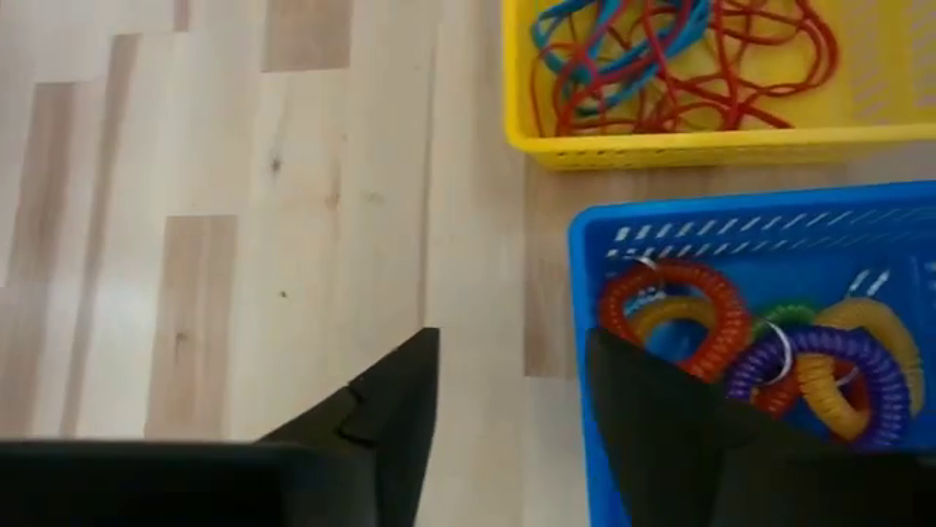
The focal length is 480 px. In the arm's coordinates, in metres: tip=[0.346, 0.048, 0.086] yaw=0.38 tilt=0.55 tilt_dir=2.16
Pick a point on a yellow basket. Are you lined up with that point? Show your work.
Yellow basket: pixel (869, 111)
Going straight down, the gripper lands at: (524, 348)
Error right in the image ≈ 0.136 m
Error up in the image ≈ 0.090 m
Image right, in the arm's axes = (cos(yaw), sin(yaw)) = (cos(0.38), sin(0.38)) = (0.929, 0.371)
Image up, in the arm's axes = (-sin(yaw), cos(yaw)) = (-0.371, 0.929)
Move = error right × image right + error up × image up = 0.136 × (0.929, 0.371) + 0.090 × (-0.371, 0.929) = (0.093, 0.134) m
Target = tip + move = (0.346, 0.048) + (0.093, 0.134) = (0.439, 0.182) m
Distance to move = √(0.093² + 0.134²) = 0.163 m
Lined up (within 0.02 m)? 0.163 ≥ 0.02, so no
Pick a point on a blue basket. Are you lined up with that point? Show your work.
Blue basket: pixel (791, 242)
Going straight down, the gripper lands at: (524, 348)
Error right in the image ≈ 0.102 m
Error up in the image ≈ 0.039 m
Image right, in the arm's axes = (cos(yaw), sin(yaw)) = (cos(0.38), sin(0.38)) = (0.929, 0.371)
Image up, in the arm's axes = (-sin(yaw), cos(yaw)) = (-0.371, 0.929)
Move = error right × image right + error up × image up = 0.102 × (0.929, 0.371) + 0.039 × (-0.371, 0.929) = (0.080, 0.074) m
Target = tip + move = (0.346, 0.048) + (0.080, 0.074) = (0.426, 0.122) m
Distance to move = √(0.080² + 0.074²) = 0.109 m
Lined up (within 0.02 m)? 0.109 ≥ 0.02, so no
